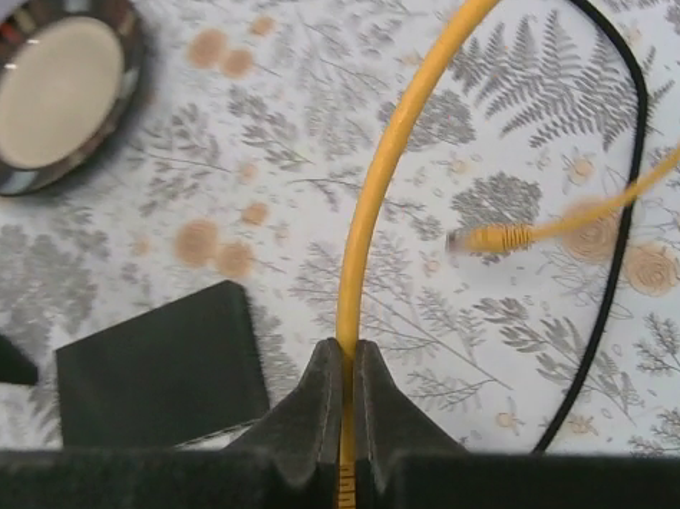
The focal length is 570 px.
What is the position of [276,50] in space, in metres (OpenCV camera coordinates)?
(-0.053, -0.169, 0.477)

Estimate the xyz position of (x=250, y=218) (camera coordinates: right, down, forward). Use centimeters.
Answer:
(-6.8, -2.7, 43.6)

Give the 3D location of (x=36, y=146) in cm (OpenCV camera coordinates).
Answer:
(-28.1, -9.9, 53.3)

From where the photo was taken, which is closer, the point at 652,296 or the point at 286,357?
the point at 652,296

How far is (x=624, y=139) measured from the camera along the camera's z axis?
0.354 meters

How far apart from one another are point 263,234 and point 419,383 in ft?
0.534

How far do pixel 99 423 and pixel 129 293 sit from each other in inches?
4.16

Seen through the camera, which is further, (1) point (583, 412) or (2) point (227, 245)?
(2) point (227, 245)

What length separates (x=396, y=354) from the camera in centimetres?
36.4

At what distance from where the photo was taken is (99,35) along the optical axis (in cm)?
54.3

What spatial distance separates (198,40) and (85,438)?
1.133 ft

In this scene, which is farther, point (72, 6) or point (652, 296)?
point (72, 6)

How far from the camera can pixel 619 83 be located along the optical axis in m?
0.366

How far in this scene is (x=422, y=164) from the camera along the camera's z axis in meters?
0.398

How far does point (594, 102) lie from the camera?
1.206 feet

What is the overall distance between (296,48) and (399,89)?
104mm

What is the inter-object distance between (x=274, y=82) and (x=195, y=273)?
0.168 m

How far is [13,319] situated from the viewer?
1.619 ft

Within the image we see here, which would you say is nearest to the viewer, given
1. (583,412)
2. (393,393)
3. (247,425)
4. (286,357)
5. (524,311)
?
(393,393)

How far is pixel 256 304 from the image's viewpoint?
0.412 meters

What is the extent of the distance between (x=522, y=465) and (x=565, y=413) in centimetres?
31.6

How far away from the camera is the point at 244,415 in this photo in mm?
362

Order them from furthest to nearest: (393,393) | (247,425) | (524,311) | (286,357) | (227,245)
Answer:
(227,245)
(286,357)
(247,425)
(524,311)
(393,393)
